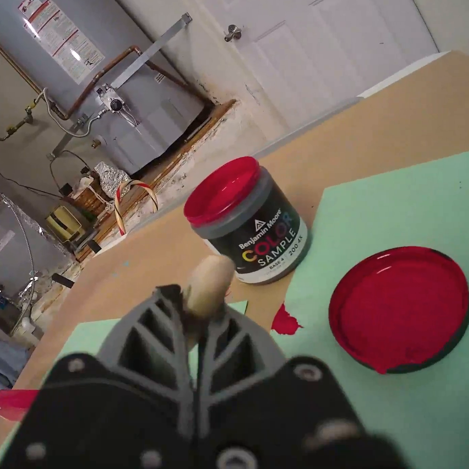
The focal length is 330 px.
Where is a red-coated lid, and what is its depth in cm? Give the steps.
Location: (398, 310)
Opposite edges: (332, 333), (468, 287)
Size in the image = √((468 − 332)² + (333 − 287)²) = 144 px
Actual size ≈ 7.1 cm
Depth = focal length × actual size / size in the image = 330 × 7.1 / 144 = 16.3 cm
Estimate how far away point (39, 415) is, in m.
0.061
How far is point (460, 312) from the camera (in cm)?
13.4
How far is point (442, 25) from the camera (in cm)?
77.3
